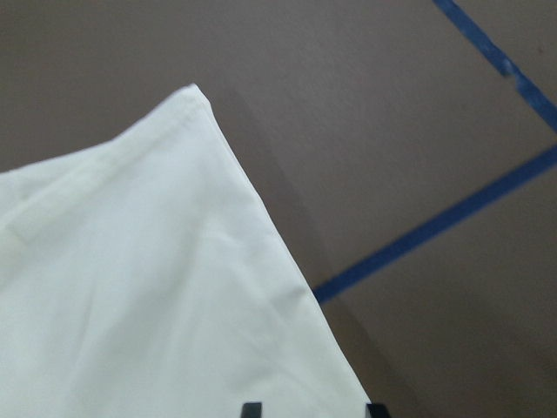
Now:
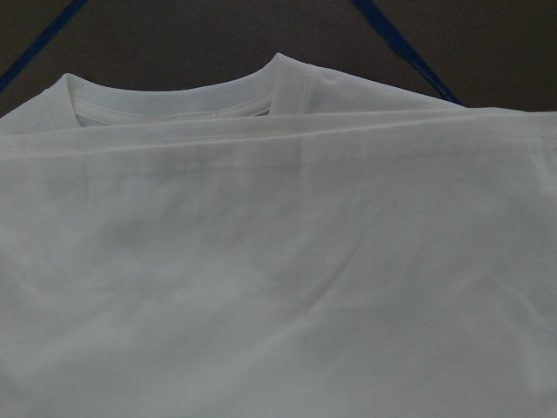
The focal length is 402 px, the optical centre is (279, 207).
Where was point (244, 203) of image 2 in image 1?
out of view
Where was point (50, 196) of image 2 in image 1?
out of view
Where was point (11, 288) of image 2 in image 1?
out of view
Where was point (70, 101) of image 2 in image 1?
out of view
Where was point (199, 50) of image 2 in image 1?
out of view
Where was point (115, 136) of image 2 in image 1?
out of view
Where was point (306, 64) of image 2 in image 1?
out of view
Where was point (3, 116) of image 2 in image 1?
out of view
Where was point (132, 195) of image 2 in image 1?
out of view
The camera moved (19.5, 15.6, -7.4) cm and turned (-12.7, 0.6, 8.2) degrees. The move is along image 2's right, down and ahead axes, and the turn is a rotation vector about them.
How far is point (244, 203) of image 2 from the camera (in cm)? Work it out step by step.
Match in image 1: out of view, so can't triangulate
Depth ≈ 27.4 cm
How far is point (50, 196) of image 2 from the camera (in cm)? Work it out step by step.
Match in image 1: out of view, so can't triangulate
Depth ≈ 30.9 cm
